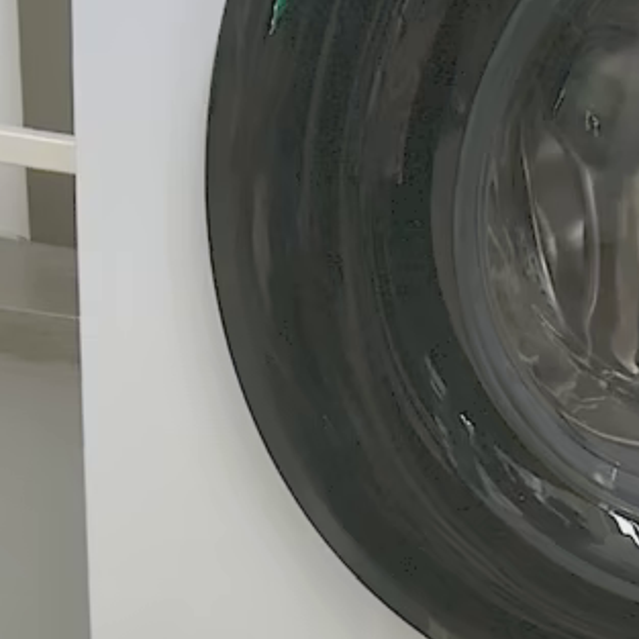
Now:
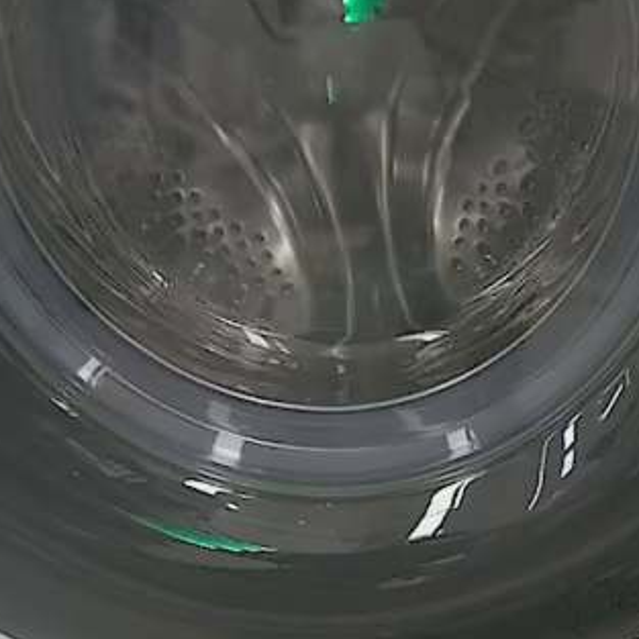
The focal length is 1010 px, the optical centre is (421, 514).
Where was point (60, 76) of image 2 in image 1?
[567, 145]
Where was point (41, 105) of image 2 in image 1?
[545, 168]
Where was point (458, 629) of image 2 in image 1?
out of view
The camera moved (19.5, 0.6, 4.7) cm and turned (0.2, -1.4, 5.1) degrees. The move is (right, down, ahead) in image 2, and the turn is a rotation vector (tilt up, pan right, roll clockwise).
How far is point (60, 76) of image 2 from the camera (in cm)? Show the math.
Match in image 1: (567, 145)
Lens distortion: too large to triangulate
Depth by eye ~ 37.8 cm
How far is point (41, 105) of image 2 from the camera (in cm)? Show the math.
Match in image 1: (545, 168)
Lens distortion: too large to triangulate
Depth by eye ~ 38.1 cm
